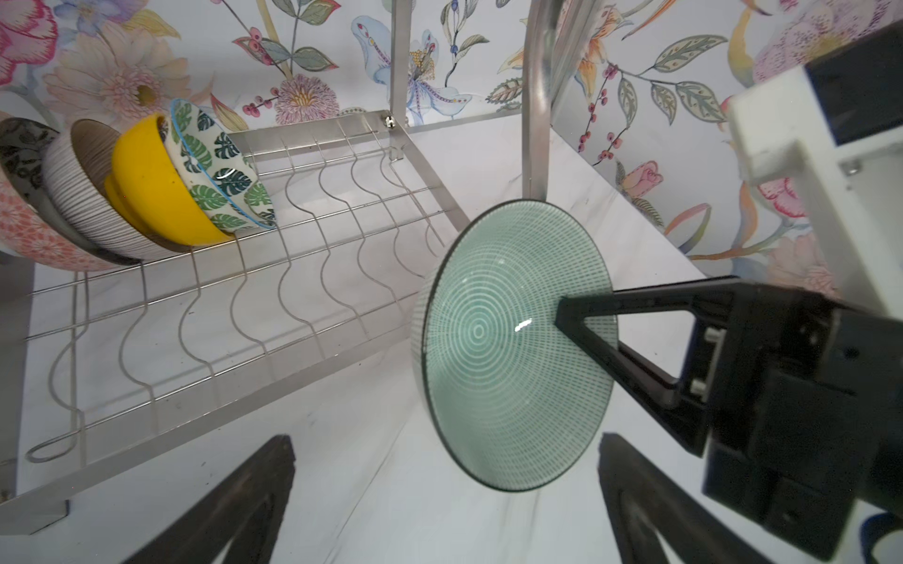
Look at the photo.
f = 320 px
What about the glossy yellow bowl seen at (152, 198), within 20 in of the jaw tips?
Yes
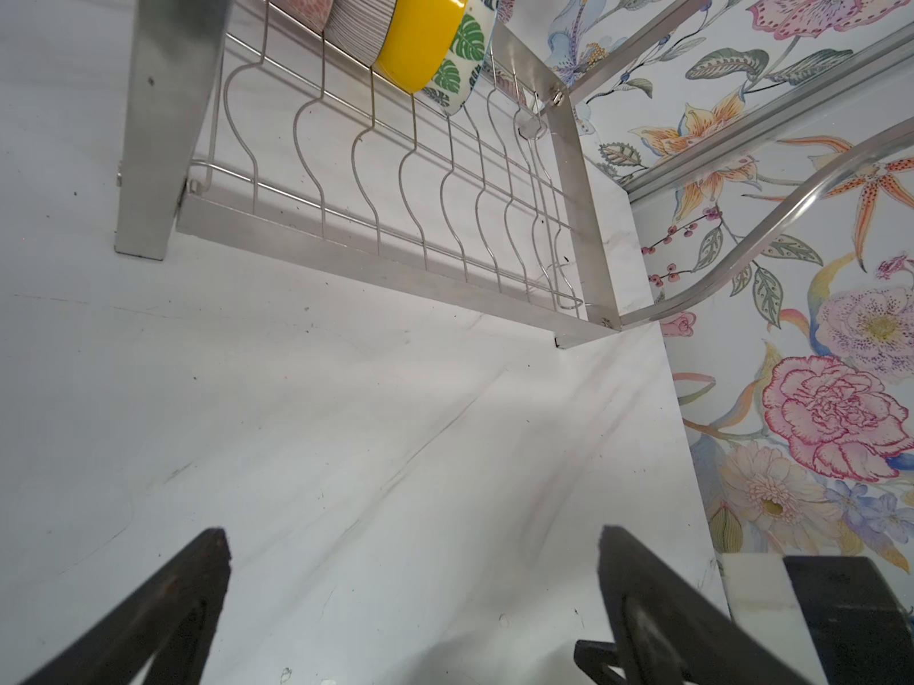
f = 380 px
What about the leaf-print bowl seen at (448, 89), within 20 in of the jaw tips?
Yes
